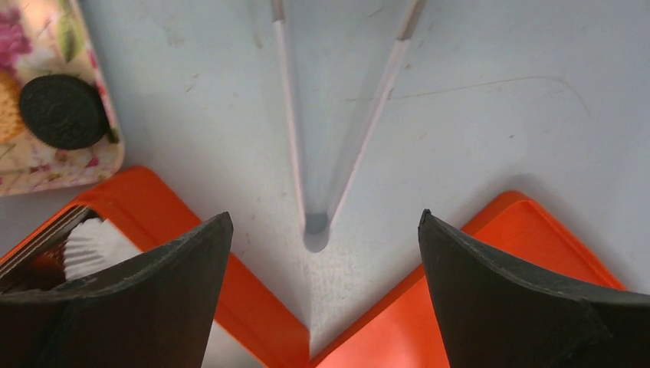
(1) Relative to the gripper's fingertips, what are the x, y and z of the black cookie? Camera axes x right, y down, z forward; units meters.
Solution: -0.159, -0.063, 0.047
